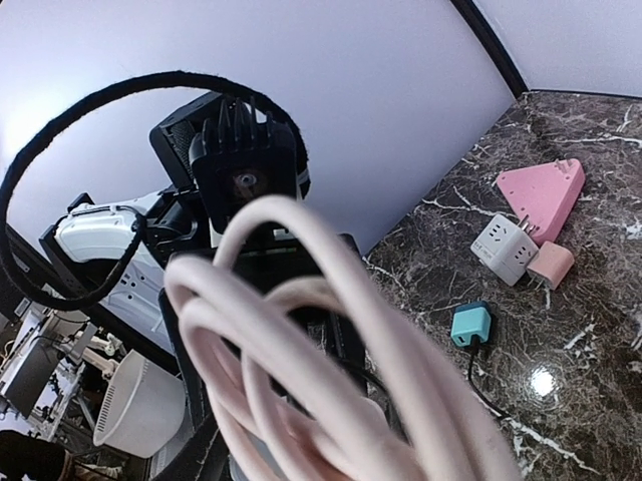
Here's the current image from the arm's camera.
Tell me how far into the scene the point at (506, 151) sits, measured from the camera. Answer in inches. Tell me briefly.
About 20.9in from the camera.

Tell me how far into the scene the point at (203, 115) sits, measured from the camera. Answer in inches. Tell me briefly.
About 7.3in from the camera.

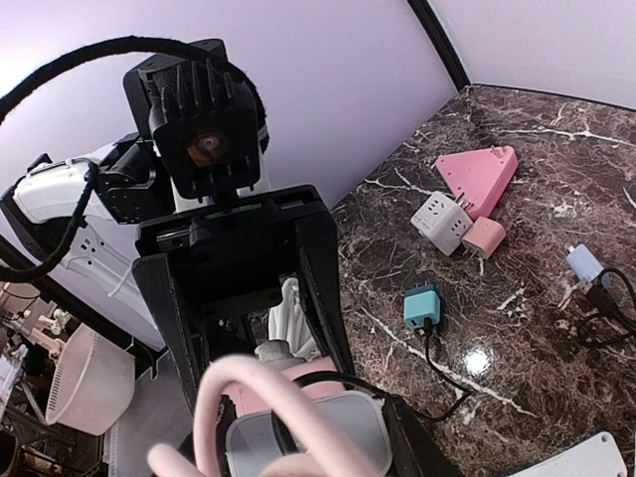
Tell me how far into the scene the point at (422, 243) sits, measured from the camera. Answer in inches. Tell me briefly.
About 18.8in from the camera.

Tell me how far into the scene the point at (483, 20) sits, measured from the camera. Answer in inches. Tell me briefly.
About 20.5in from the camera.

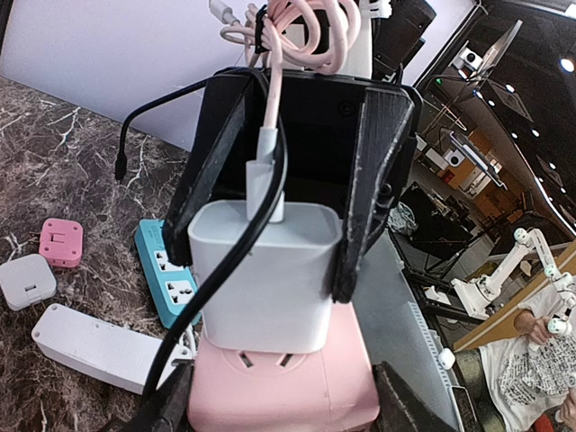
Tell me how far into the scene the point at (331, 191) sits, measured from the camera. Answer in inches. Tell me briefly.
About 5.7in from the camera.

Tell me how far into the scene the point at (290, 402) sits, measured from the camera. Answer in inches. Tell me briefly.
About 3.1in from the camera.

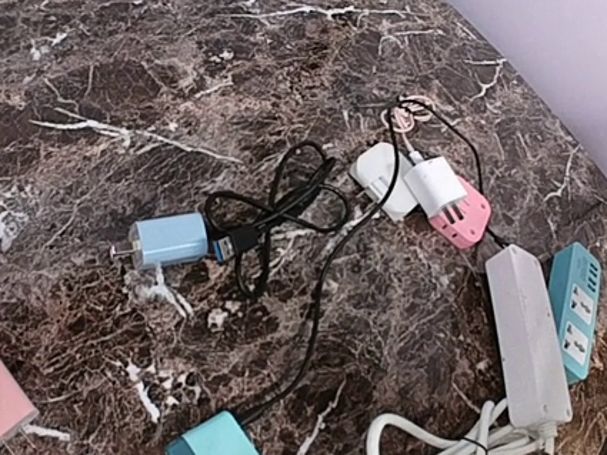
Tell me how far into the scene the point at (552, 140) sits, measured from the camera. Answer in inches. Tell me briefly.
About 24.4in from the camera.

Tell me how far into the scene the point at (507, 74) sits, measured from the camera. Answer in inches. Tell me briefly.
About 25.9in from the camera.

